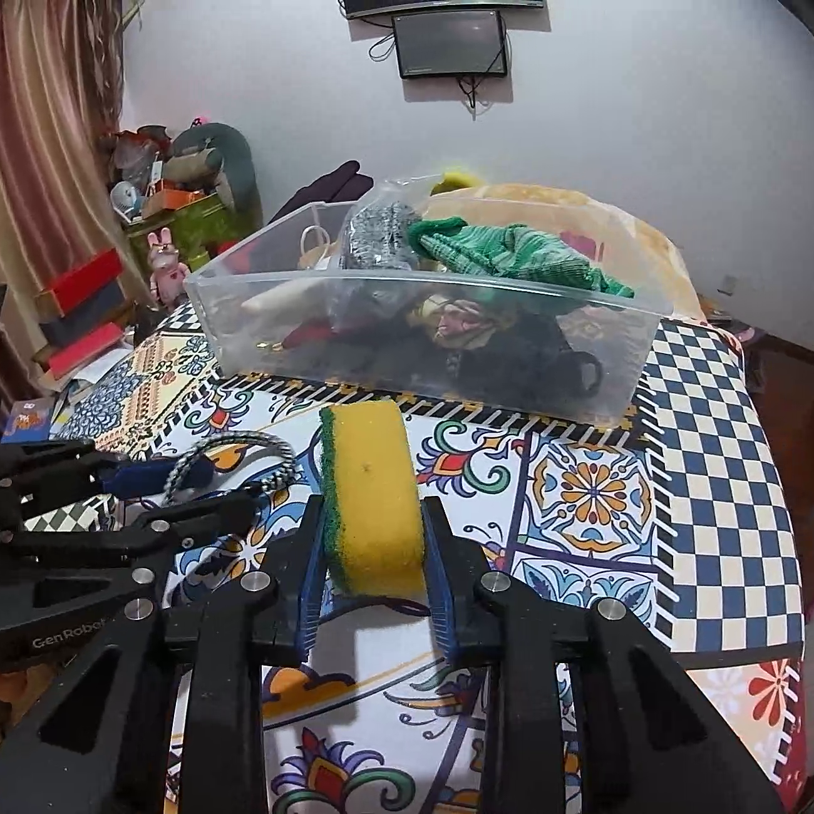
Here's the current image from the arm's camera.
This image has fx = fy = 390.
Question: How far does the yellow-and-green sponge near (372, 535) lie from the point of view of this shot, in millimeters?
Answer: Looking through the camera, the yellow-and-green sponge near (372, 535) is about 103 mm away.

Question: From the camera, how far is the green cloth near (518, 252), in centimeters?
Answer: The estimated depth of the green cloth near (518, 252) from the camera is 15.5 cm.

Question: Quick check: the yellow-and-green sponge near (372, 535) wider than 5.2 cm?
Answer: no

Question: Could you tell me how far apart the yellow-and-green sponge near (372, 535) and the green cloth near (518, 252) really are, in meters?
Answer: The real-world distance between the yellow-and-green sponge near (372, 535) and the green cloth near (518, 252) is approximately 0.135 m.

